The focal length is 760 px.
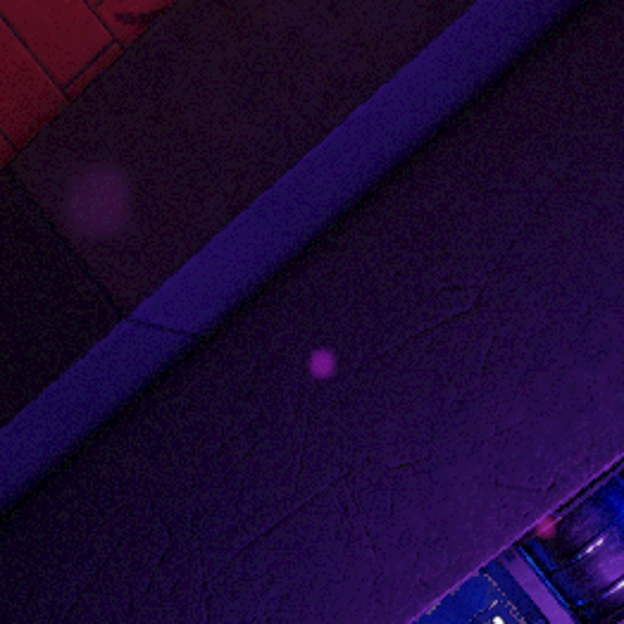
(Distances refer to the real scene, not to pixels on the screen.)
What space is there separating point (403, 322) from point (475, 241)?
805 mm

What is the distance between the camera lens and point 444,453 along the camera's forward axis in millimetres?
5625

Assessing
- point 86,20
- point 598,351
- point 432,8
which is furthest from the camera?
point 86,20

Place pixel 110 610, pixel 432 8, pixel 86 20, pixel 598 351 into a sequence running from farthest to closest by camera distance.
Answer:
pixel 110 610 → pixel 86 20 → pixel 598 351 → pixel 432 8

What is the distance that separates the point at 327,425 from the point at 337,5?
281cm

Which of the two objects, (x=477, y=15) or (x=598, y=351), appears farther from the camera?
(x=598, y=351)

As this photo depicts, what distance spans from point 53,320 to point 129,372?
768 millimetres

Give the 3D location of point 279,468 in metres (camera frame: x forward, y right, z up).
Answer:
(5.97, -0.23, -1.24)

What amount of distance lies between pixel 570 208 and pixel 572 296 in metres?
0.64

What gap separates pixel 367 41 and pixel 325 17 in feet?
0.99

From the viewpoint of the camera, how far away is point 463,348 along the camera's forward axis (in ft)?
18.7

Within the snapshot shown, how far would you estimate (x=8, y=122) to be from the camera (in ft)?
19.4

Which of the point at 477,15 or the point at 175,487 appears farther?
the point at 175,487

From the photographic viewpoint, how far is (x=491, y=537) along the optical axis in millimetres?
5438

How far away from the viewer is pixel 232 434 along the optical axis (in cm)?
612

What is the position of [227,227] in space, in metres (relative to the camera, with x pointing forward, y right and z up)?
(5.04, -0.47, 0.47)

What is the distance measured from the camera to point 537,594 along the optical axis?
23.1 ft

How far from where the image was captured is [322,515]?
583cm

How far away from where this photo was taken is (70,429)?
6.03 meters

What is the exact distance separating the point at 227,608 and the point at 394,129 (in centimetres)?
380

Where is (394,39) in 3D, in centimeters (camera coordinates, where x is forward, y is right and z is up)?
(489, 54, 157)

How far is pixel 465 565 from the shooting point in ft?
17.9

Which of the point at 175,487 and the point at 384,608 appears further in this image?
the point at 175,487
